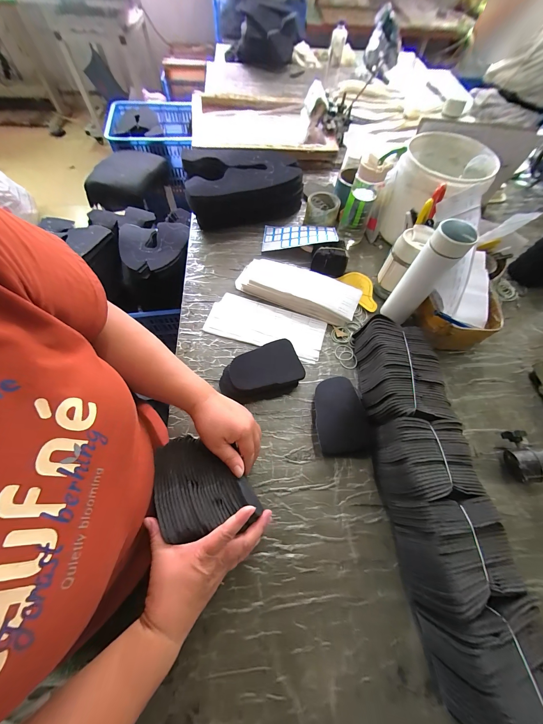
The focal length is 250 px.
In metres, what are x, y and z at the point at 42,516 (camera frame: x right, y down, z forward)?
(-0.156, 0.105, 0.170)

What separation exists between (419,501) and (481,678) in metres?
0.168

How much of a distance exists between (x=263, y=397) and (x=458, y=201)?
21.81 inches

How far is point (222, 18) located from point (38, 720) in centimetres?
282.3

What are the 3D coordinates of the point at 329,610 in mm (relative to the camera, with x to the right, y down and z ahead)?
(83, 357, 360)

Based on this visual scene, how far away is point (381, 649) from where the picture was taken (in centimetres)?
34.2

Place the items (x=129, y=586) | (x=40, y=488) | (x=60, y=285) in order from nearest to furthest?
(x=40, y=488) → (x=60, y=285) → (x=129, y=586)

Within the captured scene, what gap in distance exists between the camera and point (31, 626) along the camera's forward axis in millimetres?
156

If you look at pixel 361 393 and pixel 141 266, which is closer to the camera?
pixel 361 393

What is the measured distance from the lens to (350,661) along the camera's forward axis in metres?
0.335

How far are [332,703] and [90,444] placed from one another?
17.36 inches

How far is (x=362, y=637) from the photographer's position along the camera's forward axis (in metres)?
0.347

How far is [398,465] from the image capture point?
388 millimetres

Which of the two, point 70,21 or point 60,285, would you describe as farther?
point 70,21

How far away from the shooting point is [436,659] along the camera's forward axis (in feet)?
1.053

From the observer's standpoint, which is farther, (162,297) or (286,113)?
(286,113)

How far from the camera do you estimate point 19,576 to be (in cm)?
15.6

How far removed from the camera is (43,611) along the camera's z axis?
0.530ft

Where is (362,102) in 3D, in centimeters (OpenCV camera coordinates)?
(38.2, -108.5, 104.5)

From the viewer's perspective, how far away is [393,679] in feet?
1.080

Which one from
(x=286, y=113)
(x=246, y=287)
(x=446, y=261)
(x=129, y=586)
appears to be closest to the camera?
(x=129, y=586)

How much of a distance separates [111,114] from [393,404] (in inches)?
75.43

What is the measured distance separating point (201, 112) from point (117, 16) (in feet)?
4.023
